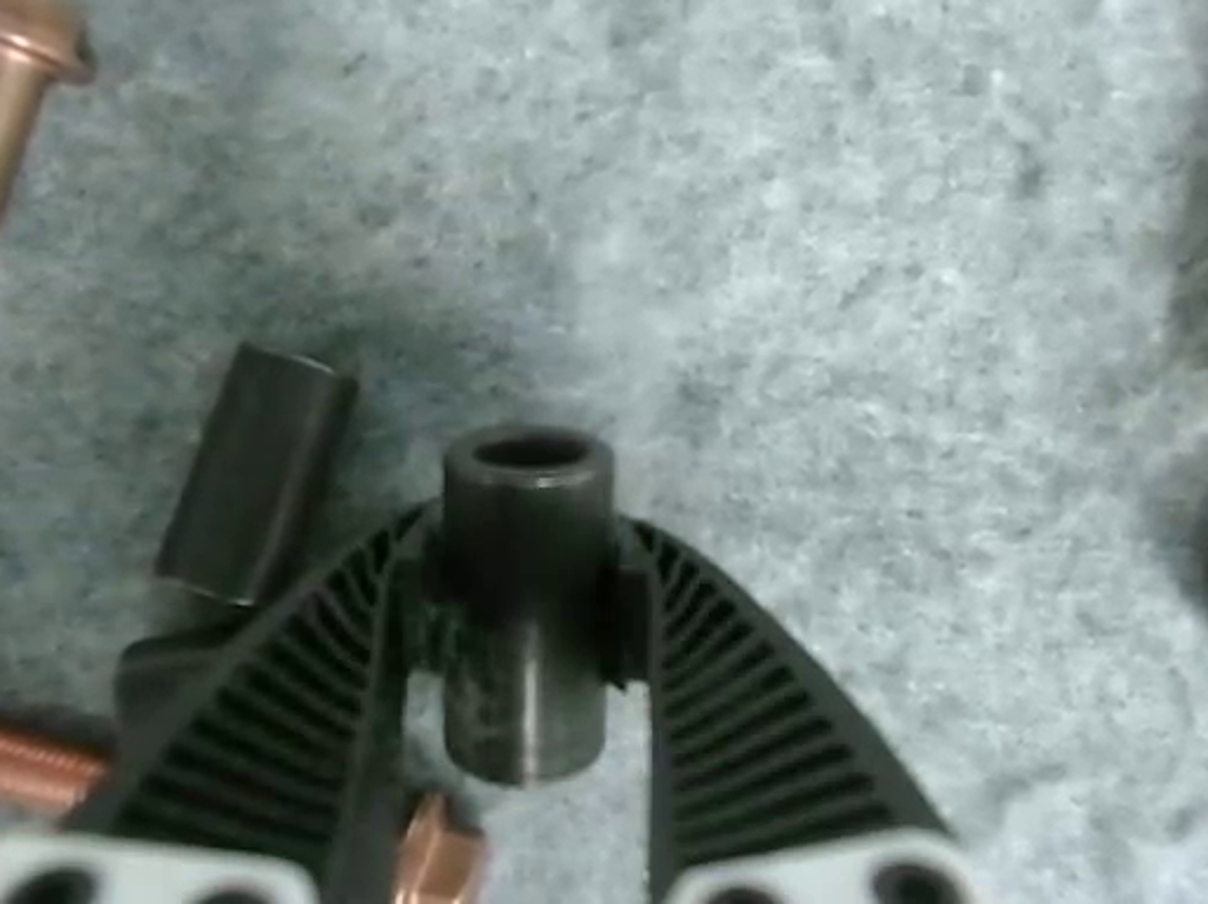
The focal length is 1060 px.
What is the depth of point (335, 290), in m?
0.156
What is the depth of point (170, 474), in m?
0.151
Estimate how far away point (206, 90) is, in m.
0.163
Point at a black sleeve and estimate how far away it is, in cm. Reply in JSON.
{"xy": [528, 587], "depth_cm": 11.3}
